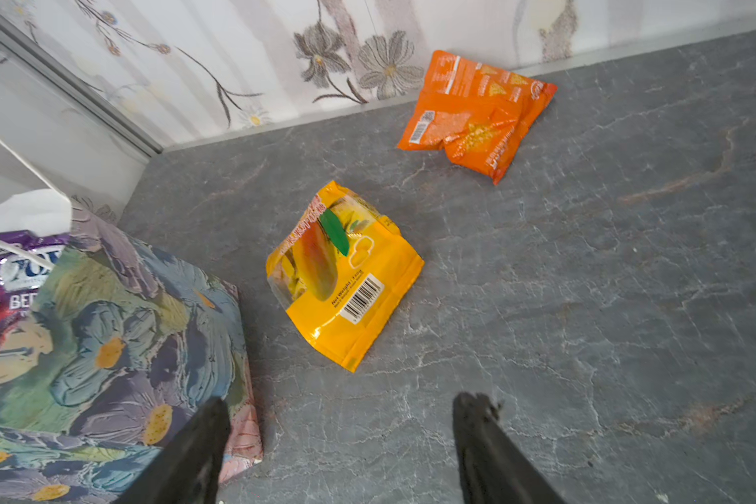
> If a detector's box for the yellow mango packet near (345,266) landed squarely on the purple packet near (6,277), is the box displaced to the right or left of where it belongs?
Left
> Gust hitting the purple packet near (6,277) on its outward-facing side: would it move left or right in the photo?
Right
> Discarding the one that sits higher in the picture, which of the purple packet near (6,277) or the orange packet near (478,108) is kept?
The purple packet
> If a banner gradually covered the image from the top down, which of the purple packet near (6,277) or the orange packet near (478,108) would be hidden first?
The orange packet
